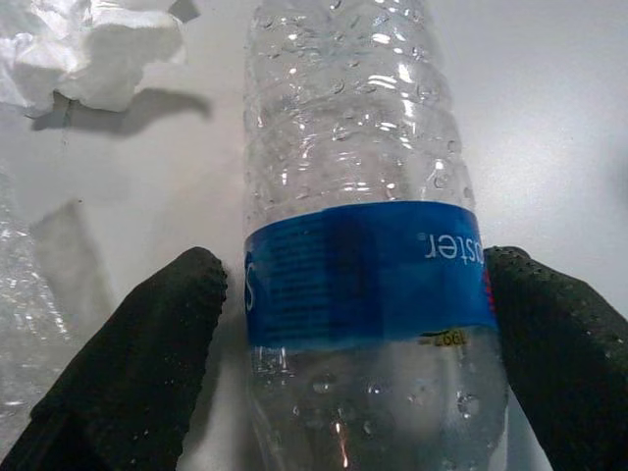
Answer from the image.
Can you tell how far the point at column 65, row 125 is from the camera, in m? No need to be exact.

0.14 m

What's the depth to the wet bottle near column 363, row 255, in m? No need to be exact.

0.08 m

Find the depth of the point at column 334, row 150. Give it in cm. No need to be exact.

9 cm

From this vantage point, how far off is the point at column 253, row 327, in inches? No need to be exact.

3 in

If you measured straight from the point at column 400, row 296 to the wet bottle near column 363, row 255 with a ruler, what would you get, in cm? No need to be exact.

1 cm

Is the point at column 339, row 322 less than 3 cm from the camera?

no

